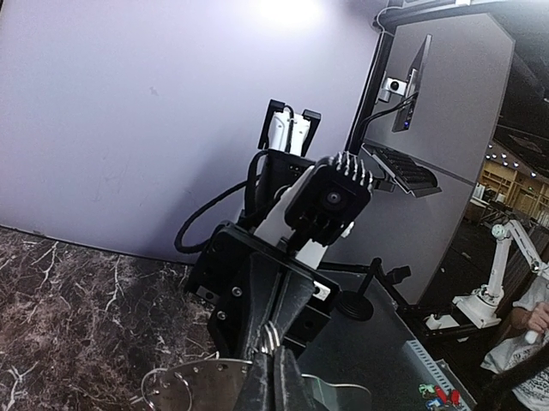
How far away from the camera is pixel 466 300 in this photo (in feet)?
2.599

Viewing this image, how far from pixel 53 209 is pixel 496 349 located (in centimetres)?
136.8

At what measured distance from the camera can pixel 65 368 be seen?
1.080ft

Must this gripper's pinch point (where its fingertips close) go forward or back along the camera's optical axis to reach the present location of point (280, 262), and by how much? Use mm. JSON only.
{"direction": "forward", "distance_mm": 91}

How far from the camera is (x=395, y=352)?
1.902 ft

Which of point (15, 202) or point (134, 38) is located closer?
point (134, 38)

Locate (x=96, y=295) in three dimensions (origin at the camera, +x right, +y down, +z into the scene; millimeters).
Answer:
(-340, 177, 500)

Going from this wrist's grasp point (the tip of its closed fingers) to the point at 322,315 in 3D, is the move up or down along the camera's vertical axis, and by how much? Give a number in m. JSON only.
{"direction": "down", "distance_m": 0.023}

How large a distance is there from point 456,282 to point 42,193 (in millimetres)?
3747

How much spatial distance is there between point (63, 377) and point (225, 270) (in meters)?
0.370

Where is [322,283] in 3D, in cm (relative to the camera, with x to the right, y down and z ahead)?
(4.0, 5.5, 20.3)

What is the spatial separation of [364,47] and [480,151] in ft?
2.918

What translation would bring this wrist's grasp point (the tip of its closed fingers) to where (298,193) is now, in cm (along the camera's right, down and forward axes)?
(1.5, -6.2, 7.4)

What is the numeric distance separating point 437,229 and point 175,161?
1162 mm

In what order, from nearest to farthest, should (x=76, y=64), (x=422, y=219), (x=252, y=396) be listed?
(x=252, y=396) < (x=76, y=64) < (x=422, y=219)

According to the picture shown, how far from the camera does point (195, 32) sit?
56.7cm

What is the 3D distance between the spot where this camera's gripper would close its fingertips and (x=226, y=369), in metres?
0.019

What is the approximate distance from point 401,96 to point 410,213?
1.950 ft

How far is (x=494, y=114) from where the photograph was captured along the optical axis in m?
1.046

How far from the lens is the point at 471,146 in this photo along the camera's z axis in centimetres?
108.1

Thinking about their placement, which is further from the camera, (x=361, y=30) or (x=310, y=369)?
(x=361, y=30)

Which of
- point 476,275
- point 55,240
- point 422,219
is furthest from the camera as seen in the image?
point 476,275

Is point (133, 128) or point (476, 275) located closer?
point (133, 128)

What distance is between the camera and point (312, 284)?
180mm

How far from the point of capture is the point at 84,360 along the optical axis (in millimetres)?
359

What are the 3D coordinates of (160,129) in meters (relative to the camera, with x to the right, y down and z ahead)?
(-0.248, -0.180, 0.640)

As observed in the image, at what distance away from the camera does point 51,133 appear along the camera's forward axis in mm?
576
